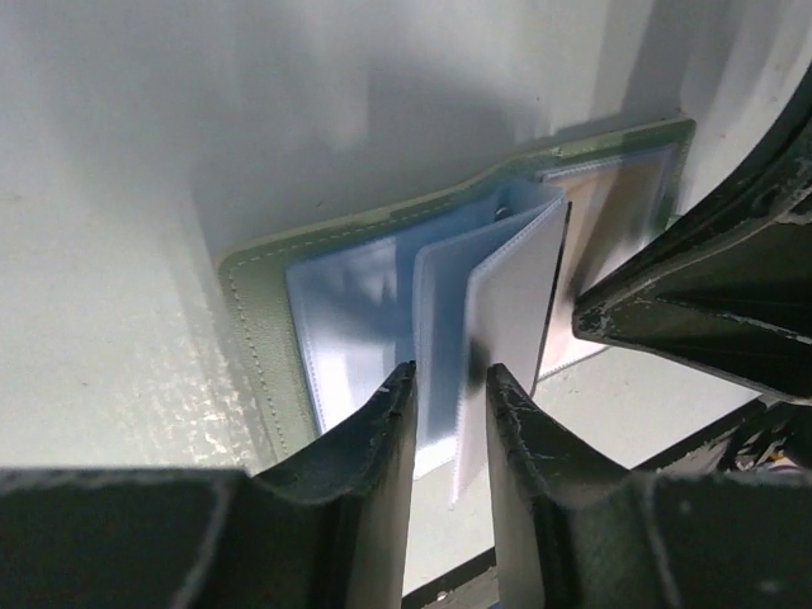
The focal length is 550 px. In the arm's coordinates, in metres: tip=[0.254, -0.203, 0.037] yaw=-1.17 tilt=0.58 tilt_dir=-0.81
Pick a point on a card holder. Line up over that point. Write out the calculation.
Card holder: at (381, 303)
Where the gripper would land: (411, 326)
Gap right in the picture: about -0.007 m
Gap up in the picture: about 0.011 m
Picture right, in the arm's axes = (cos(yaw), sin(yaw)) = (cos(-1.17), sin(-1.17)) = (0.390, -0.921)
Picture up, in the arm's axes = (-sin(yaw), cos(yaw)) = (0.921, 0.390)
Move = gap right * picture right + gap up * picture up = -0.007 * (0.390, -0.921) + 0.011 * (0.921, 0.390) = (0.007, 0.011) m
New position = tip + move = (0.254, -0.203) + (0.007, 0.011) = (0.261, -0.192) m
Distance to move = sqrt(0.007^2 + 0.011^2) = 0.013 m
Lined up before the move (within 0.02 m)? 0.013 < 0.02, so yes
